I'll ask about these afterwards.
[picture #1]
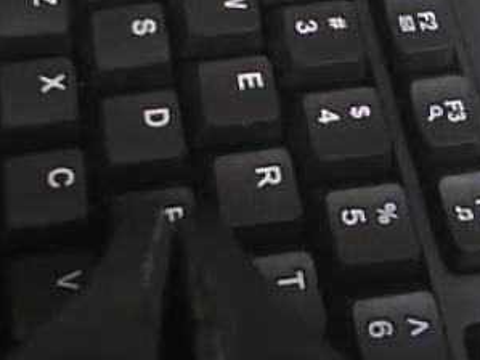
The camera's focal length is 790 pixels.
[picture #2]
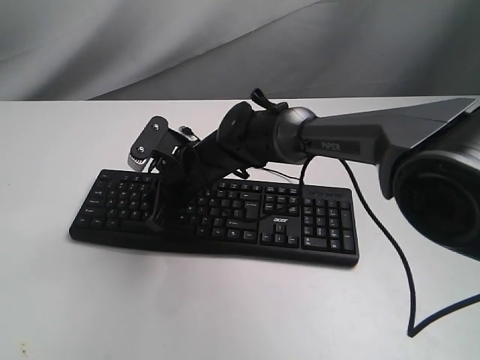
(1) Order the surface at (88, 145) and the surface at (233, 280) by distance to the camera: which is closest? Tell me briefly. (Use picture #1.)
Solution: The surface at (233, 280), it seems.
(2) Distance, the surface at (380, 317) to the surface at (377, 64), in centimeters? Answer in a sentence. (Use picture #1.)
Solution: It comes to 4.8 cm.
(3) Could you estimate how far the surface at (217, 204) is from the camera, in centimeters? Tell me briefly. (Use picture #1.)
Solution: Depth: 14.3 cm.
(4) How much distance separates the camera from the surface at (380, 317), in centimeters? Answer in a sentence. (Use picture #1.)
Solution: It's about 13.9 cm away.
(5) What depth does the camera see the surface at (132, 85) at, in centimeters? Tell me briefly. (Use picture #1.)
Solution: Roughly 15.0 cm from the viewpoint.
